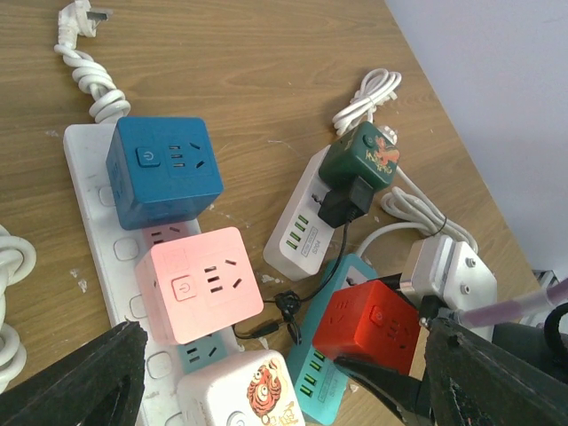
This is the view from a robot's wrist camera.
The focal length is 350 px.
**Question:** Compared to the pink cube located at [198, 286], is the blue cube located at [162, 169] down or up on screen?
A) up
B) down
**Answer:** A

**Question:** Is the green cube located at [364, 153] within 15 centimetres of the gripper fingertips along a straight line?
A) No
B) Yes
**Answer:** A

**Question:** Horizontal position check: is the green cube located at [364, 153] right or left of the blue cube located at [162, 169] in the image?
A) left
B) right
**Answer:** B

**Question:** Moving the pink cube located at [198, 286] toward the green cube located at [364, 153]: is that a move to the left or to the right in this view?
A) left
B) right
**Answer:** B

